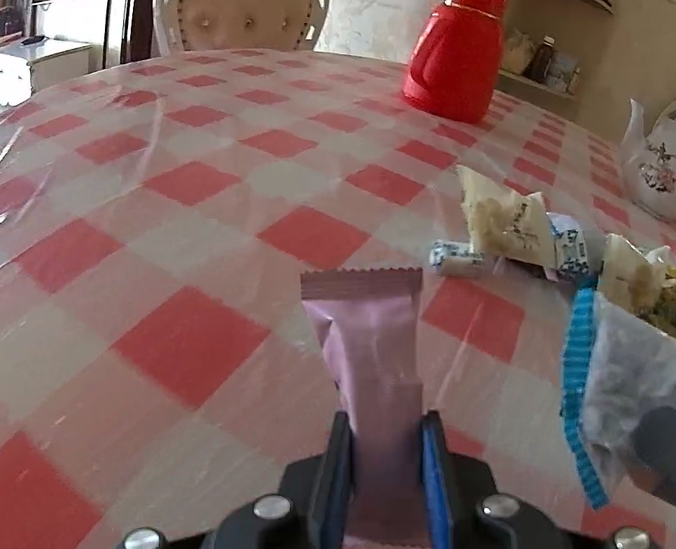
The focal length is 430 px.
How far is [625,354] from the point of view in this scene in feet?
0.375

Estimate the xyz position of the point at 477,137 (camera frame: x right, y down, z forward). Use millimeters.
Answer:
(184, -190, 544)

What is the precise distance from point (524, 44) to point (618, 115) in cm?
41.1

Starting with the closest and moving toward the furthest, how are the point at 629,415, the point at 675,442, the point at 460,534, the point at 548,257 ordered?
1. the point at 460,534
2. the point at 675,442
3. the point at 629,415
4. the point at 548,257

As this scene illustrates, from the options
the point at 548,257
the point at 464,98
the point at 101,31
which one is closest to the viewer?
the point at 548,257

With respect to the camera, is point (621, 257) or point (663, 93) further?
point (663, 93)

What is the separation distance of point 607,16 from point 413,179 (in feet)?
4.219

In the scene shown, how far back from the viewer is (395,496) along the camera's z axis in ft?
0.339

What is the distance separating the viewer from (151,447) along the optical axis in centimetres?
14.4

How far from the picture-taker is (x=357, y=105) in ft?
1.778

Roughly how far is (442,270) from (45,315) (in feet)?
0.758

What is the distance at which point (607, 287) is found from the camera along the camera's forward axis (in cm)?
25.1

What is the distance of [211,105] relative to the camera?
0.456 meters

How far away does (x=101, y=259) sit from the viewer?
0.726 ft

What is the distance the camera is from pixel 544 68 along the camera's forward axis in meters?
1.146

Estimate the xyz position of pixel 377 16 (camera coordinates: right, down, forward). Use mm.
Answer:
(102, -847, 1224)

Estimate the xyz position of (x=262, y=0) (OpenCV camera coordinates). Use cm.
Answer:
(-24.1, -79.8, 105.7)

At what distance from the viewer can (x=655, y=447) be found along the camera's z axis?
0.308 ft

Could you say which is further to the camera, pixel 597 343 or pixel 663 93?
pixel 663 93

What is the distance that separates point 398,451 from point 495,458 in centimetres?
8.6

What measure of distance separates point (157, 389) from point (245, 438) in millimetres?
44

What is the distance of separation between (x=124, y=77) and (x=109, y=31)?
2.359 metres

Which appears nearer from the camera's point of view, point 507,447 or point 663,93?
point 507,447
